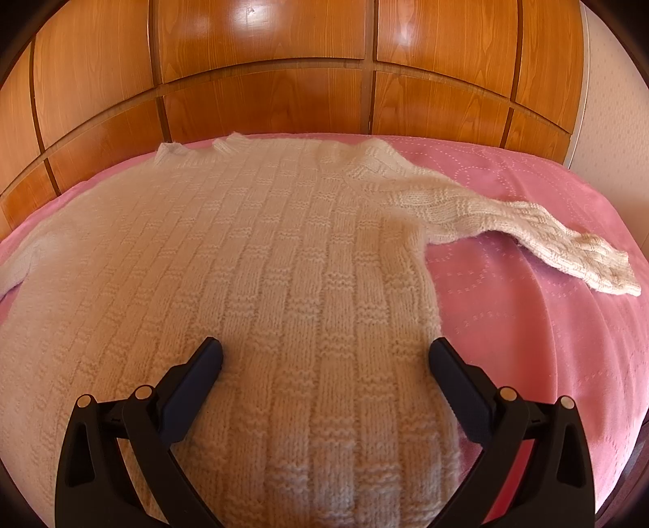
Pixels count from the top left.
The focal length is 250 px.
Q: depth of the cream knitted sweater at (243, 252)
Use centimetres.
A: 15 centimetres
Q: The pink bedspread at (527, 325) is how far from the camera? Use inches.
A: 5 inches
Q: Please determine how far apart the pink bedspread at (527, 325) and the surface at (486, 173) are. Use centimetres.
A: 26 centimetres
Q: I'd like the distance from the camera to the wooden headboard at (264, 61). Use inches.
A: 12 inches
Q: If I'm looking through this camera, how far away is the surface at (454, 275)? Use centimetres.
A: 15 centimetres
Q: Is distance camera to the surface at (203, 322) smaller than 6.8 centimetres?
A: No
